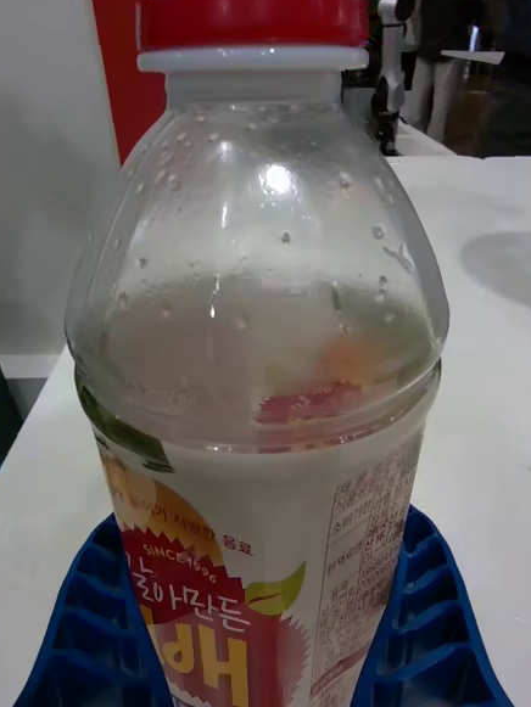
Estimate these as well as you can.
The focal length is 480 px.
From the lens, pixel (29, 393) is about 43.6 in away.
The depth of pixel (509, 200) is 27.0 in.
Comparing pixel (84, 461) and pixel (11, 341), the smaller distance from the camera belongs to pixel (84, 461).
